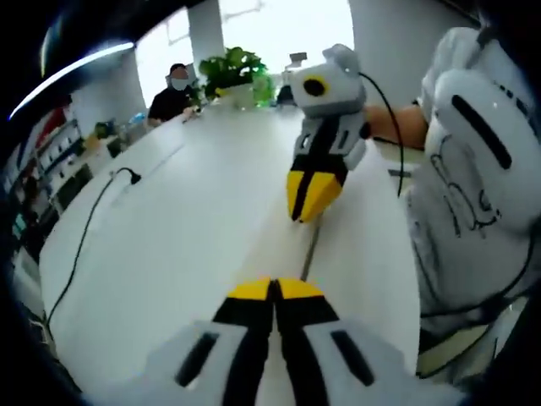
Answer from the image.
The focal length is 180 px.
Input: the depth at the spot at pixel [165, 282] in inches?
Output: 6.6 inches
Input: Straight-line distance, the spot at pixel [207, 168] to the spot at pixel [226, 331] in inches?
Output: 13.8 inches
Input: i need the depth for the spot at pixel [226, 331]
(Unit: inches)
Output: 2.0 inches
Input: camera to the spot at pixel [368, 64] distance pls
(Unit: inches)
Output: 59.5 inches
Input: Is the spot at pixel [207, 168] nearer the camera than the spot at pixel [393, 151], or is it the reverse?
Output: The spot at pixel [207, 168]
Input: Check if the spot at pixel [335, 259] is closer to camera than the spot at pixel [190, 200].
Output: Yes
